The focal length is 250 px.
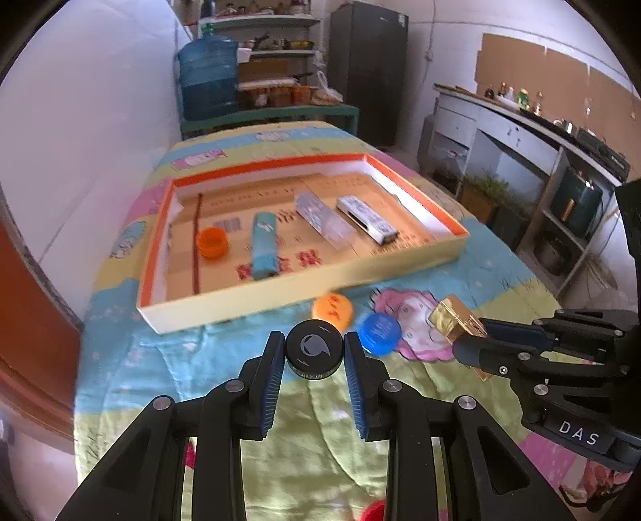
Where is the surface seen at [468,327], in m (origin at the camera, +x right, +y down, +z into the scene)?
(0.093, 0.032, 0.128)

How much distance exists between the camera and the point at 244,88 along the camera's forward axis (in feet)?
2.719

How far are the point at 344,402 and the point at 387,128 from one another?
8.125 ft

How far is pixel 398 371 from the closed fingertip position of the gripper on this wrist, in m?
0.068

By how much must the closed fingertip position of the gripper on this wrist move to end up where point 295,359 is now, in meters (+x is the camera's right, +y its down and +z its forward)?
(-0.010, 0.006, -0.017)

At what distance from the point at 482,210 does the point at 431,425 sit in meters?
1.427

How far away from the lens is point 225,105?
82.1 cm

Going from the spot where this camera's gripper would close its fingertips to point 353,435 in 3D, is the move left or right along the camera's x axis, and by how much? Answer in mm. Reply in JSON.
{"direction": "right", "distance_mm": 23}

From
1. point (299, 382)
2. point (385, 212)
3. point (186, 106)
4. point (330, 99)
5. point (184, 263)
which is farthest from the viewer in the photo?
point (330, 99)

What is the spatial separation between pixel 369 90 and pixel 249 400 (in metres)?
2.338

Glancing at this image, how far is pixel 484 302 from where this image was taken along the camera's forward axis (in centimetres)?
19.7

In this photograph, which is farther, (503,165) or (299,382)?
(503,165)

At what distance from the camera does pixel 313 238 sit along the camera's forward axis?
244 millimetres

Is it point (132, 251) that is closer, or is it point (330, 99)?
point (132, 251)

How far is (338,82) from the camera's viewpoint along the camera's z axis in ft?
5.425

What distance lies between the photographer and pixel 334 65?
157.8cm

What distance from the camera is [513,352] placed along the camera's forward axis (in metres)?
0.092

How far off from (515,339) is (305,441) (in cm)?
14.0

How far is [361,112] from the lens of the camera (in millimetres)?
1816

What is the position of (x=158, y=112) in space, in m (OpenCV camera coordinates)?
(-0.435, -0.448, 0.466)

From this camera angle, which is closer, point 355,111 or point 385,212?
point 385,212

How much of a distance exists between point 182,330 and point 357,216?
20.2 cm

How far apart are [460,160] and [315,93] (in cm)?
98.6

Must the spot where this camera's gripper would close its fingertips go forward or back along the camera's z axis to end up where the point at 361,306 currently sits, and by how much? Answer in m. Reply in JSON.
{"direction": "forward", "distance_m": 0.059}

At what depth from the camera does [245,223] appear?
0.252 m

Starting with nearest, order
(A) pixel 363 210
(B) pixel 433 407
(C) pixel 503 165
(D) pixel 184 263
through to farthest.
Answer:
1. (B) pixel 433 407
2. (D) pixel 184 263
3. (A) pixel 363 210
4. (C) pixel 503 165

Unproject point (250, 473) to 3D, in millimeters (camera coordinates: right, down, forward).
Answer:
(-37, 112, 102)
